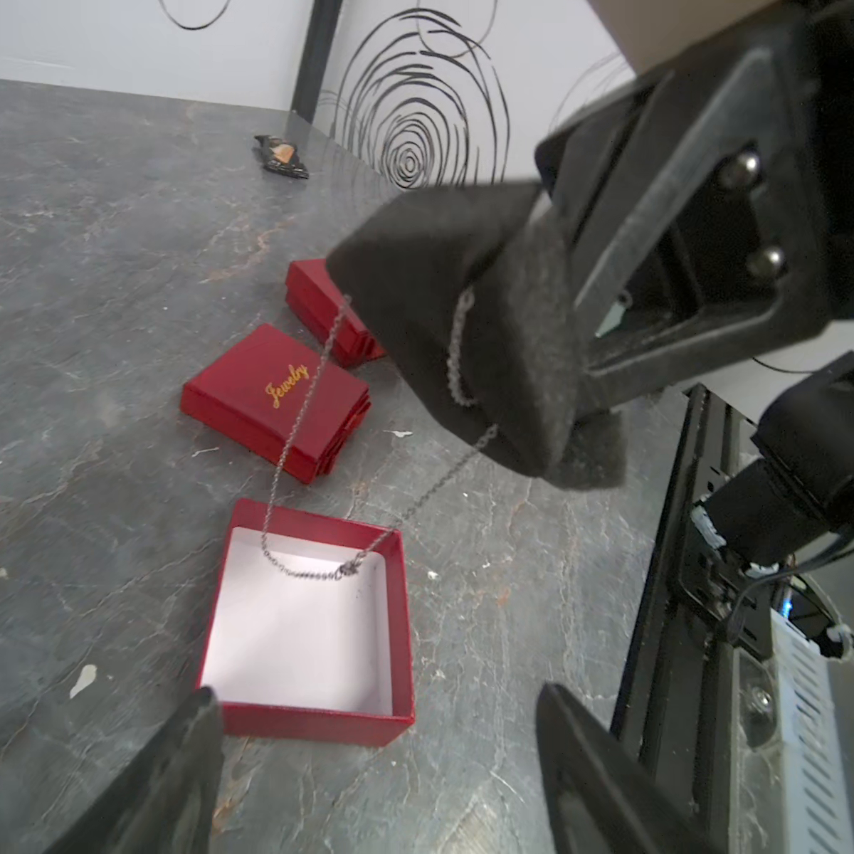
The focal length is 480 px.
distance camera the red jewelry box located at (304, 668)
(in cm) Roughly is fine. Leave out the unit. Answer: 21
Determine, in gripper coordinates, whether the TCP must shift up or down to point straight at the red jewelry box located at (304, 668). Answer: down
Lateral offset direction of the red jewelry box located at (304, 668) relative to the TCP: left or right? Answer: left
